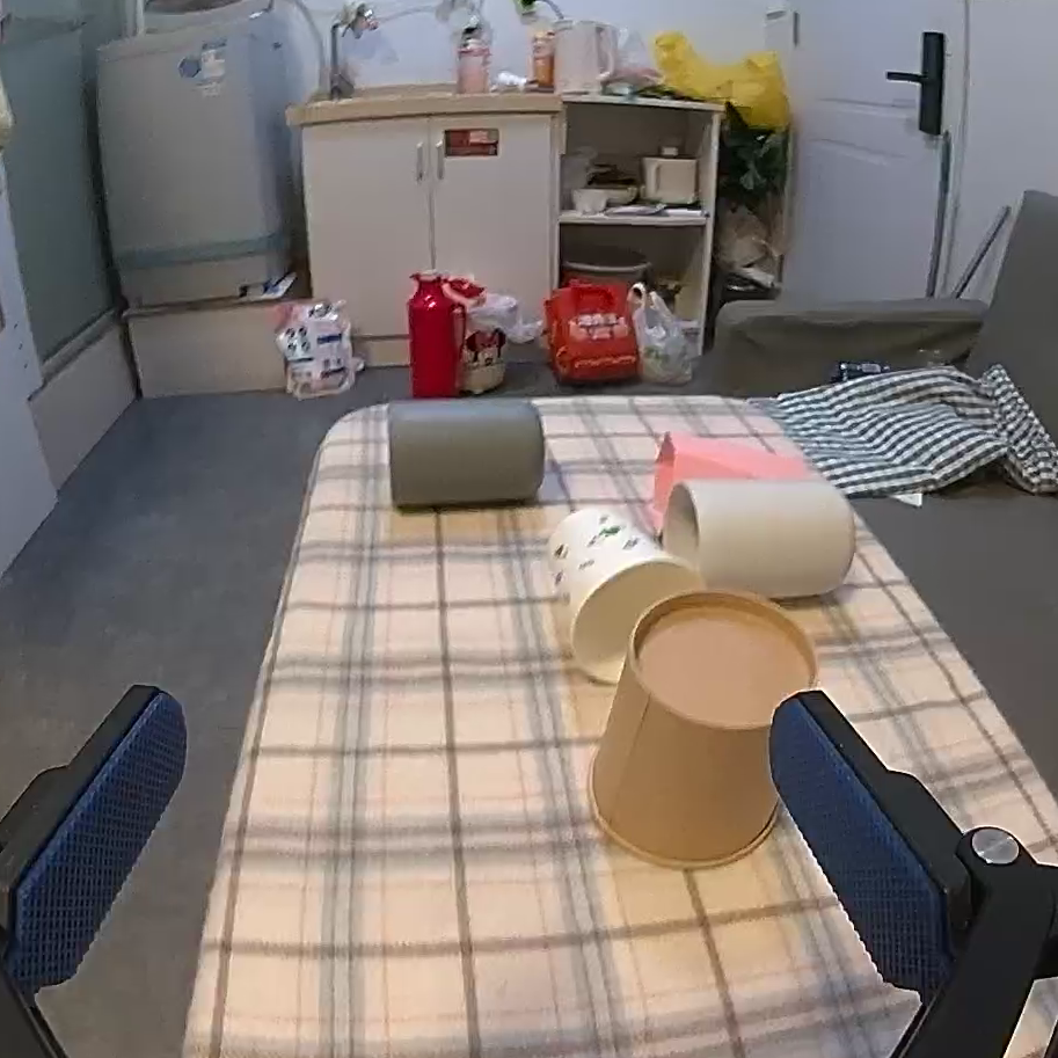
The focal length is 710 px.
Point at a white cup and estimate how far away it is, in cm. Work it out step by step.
Position in the image: (607, 569)
Edge pixels: (562, 629), (647, 534)
Size in the image = sqrt((647 - 562)^2 + (629 - 534)^2) = 127 px
True size ≈ 6.4 cm
Depth = focal length * true size / size in the image = 710 * 6.4 / 127 = 35.8 cm
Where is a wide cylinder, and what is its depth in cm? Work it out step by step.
Position in the image: (446, 449)
Edge pixels: (390, 455), (544, 450)
Size in the image = sqrt((544 - 390)^2 + (455 - 450)^2) = 154 px
True size ≈ 10.0 cm
Depth = focal length * true size / size in the image = 710 * 10.0 / 154 = 46.1 cm
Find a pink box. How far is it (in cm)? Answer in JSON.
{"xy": [685, 454], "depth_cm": 42.7}
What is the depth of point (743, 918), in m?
0.232
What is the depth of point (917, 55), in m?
1.221
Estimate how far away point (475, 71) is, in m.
1.788
